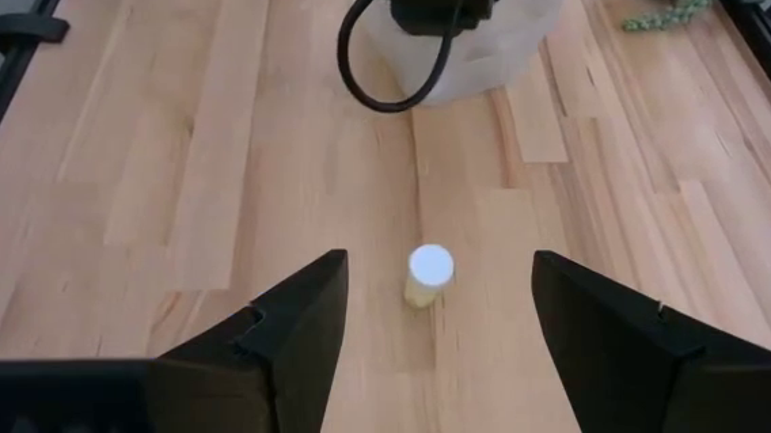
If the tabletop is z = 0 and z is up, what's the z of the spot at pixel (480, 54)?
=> It's 0.050 metres up.
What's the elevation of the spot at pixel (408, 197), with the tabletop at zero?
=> Its height is 0.000 metres.
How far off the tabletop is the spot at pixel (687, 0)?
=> It's 0.025 metres up.
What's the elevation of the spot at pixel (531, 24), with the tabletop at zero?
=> Its height is 0.072 metres.
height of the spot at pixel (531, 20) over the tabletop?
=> It's 0.074 metres up.
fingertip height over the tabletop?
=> I'd estimate 0.203 metres.
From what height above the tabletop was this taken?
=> The camera is at 0.306 metres.
